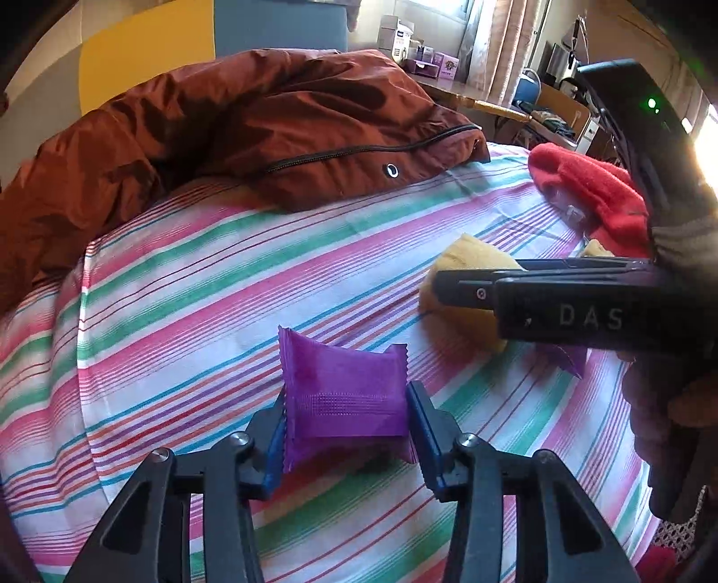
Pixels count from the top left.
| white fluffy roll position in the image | not in view |
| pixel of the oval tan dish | not found |
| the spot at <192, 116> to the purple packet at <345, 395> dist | 0.239 m |
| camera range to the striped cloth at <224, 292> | 0.147 m |
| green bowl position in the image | green bowl not visible |
